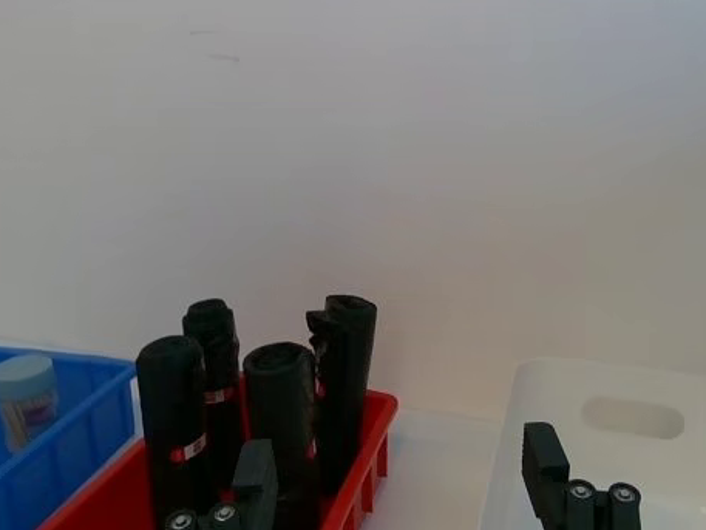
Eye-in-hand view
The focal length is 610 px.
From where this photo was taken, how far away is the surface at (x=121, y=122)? about 0.636m
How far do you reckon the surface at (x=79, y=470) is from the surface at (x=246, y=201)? about 0.284m
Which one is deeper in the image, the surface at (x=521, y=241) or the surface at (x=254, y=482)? the surface at (x=521, y=241)
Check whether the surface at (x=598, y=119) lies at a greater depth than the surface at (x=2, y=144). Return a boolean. false
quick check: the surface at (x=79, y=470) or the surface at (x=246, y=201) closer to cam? the surface at (x=79, y=470)
